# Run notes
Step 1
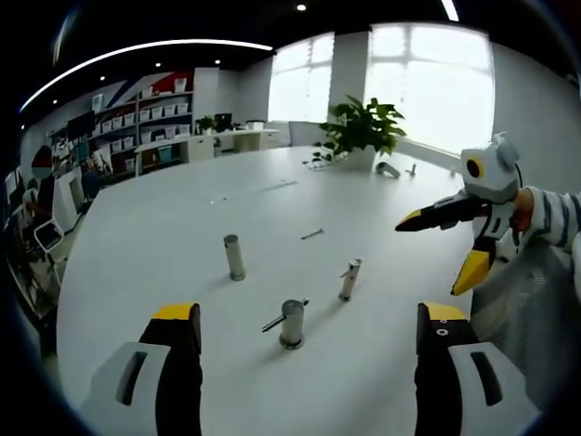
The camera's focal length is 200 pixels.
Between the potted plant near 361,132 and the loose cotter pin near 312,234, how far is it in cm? 65.5cm
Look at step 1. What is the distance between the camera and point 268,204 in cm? 48.3cm
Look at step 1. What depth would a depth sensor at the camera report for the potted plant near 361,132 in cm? 78.6cm
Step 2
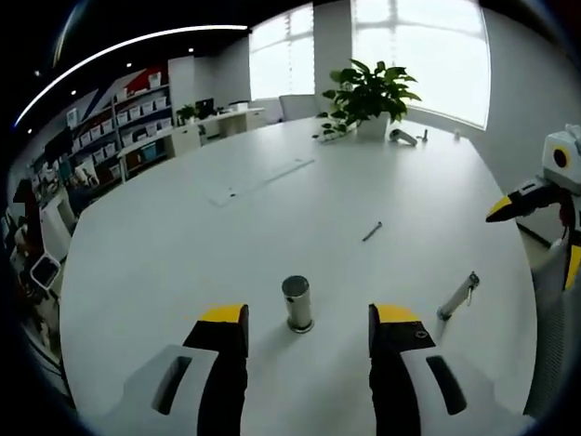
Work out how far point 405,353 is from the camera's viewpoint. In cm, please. 5.3cm
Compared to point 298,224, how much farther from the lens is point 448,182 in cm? 10.0cm
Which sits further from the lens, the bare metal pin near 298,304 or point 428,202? Point 428,202
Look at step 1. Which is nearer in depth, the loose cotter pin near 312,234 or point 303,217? The loose cotter pin near 312,234
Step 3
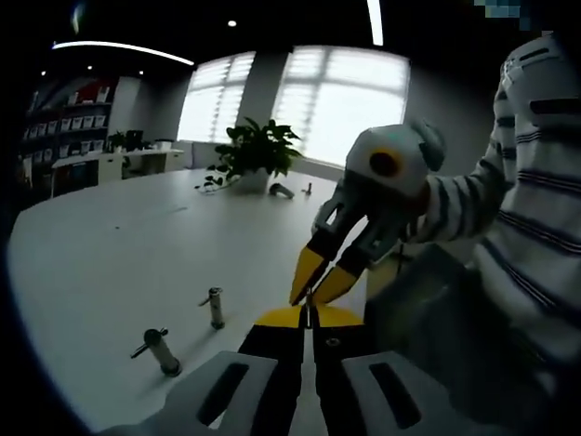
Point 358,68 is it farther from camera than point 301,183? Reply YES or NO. YES
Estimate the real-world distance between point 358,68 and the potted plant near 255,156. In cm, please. 228.1cm
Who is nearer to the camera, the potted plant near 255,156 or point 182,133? The potted plant near 255,156
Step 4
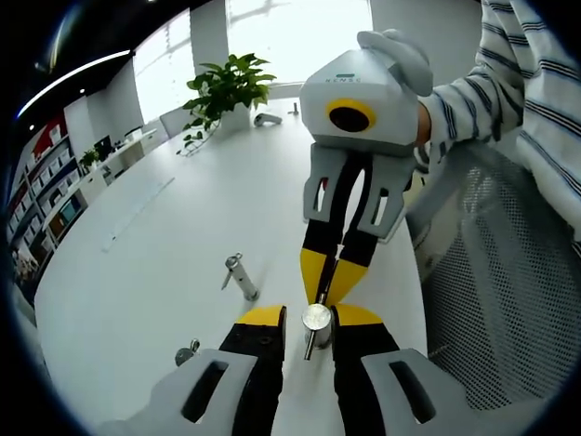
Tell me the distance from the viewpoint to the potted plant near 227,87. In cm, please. 63.7cm
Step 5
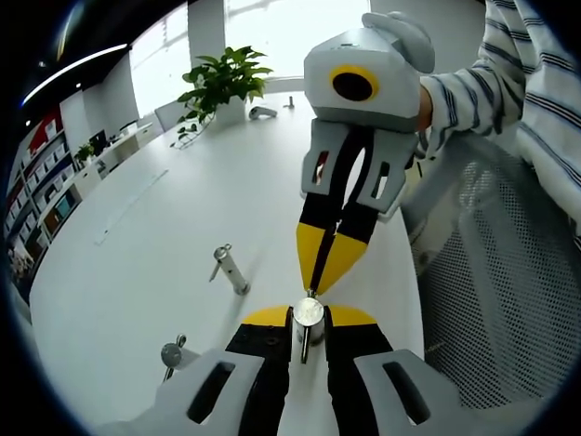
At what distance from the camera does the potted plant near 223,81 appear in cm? 61.7cm
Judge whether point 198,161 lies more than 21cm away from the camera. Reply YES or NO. YES
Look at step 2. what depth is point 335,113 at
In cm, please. 66.2cm
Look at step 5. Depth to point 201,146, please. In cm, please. 58.1cm
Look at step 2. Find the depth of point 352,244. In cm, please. 24.6cm
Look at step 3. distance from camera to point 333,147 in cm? 237.5cm
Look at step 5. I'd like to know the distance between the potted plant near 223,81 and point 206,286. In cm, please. 77.2cm
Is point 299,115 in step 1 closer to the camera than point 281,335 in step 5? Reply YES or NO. NO
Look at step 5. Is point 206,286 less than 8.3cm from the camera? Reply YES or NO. NO
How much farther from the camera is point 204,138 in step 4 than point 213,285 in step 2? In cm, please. 57.1cm
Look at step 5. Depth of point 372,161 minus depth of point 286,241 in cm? -12.1cm
